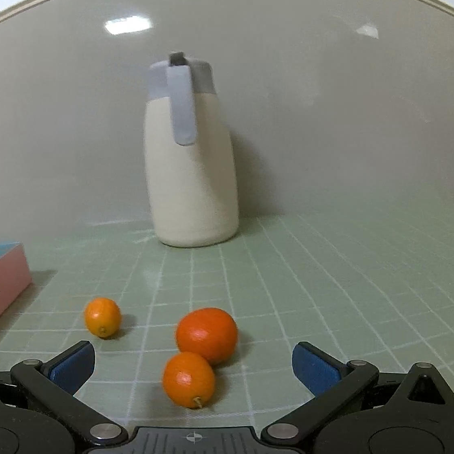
Could you tell me the width of the small orange at [102, 316] (inches)? Digits only.

1.3

what is distance between the larger orange at [206, 335] and the grey lid at [203, 77]
Use inches. Digits only.

13.0

